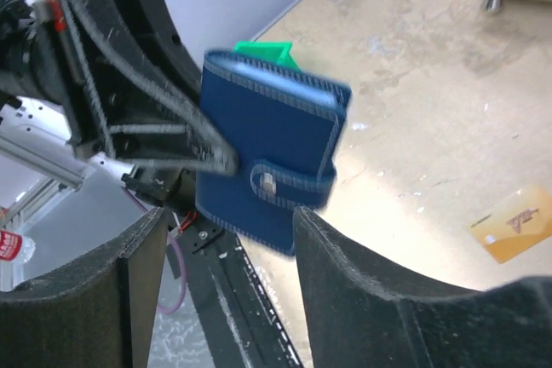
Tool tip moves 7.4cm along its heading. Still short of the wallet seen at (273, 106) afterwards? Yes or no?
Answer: No
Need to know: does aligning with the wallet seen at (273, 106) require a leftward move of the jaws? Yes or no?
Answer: No
